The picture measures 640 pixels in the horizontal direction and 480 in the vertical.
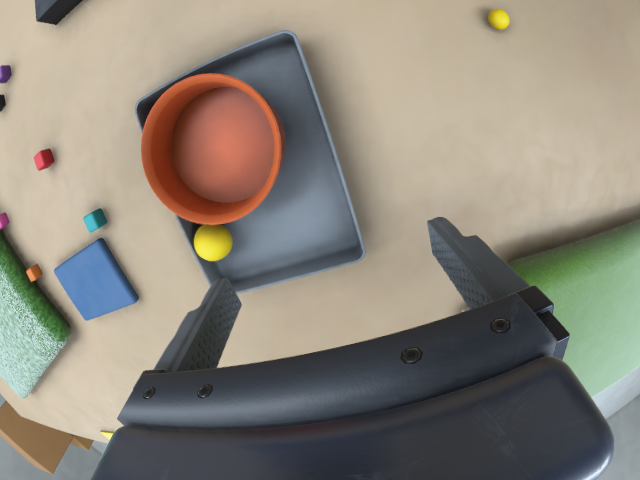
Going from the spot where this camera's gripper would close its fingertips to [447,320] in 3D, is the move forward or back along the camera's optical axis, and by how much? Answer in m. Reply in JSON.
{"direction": "back", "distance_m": 0.094}

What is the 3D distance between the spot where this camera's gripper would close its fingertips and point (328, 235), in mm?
120

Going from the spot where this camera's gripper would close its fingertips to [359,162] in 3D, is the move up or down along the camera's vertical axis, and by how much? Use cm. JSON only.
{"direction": "up", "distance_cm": 8.1}

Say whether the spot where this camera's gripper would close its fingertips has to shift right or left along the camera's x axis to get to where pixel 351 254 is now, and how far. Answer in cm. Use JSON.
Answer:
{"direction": "right", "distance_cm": 2.4}

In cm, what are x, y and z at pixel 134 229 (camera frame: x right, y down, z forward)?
(-20.2, -1.1, 27.8)

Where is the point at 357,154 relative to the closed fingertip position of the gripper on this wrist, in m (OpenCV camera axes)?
(0.028, -0.088, 0.091)

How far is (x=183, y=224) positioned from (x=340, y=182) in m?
0.14

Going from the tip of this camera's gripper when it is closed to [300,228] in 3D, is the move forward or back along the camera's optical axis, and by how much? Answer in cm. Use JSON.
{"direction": "forward", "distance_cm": 11.6}

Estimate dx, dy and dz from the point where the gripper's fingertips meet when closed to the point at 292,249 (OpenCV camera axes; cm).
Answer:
(-3.0, -0.5, 12.4)

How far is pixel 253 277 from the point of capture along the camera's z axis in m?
0.29

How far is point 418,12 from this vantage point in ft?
0.63

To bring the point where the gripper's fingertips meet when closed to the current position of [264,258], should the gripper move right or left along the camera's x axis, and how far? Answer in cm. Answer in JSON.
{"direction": "left", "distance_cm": 5.8}

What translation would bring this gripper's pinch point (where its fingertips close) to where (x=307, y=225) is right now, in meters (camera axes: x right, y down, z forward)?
(-0.016, -0.027, 0.115)

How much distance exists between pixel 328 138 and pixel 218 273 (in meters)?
0.17

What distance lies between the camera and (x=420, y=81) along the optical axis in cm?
21.8

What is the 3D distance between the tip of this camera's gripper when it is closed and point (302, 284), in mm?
148

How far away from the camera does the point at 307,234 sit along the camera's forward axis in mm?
273

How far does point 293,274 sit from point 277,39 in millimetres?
201

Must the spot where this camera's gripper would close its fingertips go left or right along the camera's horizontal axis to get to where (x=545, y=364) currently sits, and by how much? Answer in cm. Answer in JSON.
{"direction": "right", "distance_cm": 3.7}

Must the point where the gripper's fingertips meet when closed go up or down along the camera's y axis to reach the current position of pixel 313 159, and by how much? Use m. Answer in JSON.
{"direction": "up", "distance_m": 0.083}
